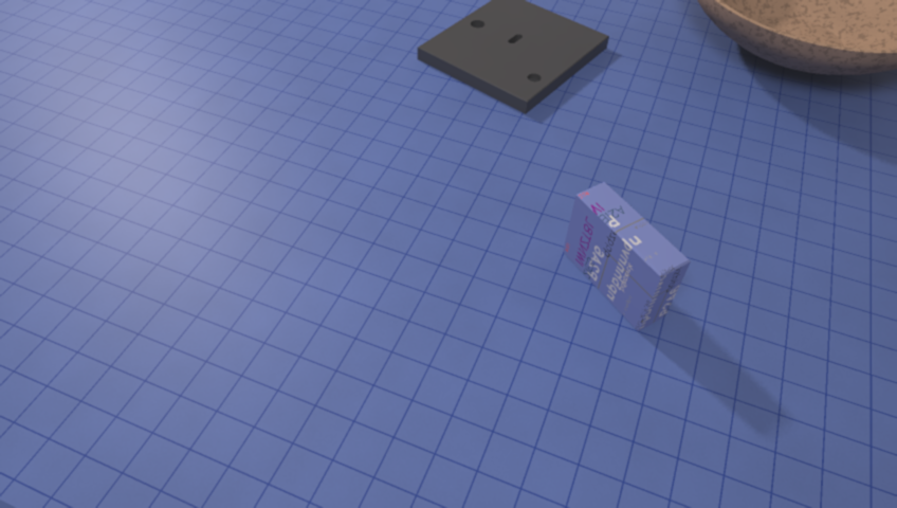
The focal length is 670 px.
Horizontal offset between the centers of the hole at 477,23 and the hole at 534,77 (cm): 6.4 cm
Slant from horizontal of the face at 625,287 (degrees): 90 degrees
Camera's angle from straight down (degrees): 40 degrees
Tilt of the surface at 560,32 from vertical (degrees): 90 degrees
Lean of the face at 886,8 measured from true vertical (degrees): 54 degrees
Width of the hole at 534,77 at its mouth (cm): 0.8 cm
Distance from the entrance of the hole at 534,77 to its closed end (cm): 0.3 cm
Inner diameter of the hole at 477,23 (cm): 0.9 cm
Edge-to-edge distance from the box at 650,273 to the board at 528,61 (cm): 9.6 cm
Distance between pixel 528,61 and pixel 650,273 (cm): 18.3 cm
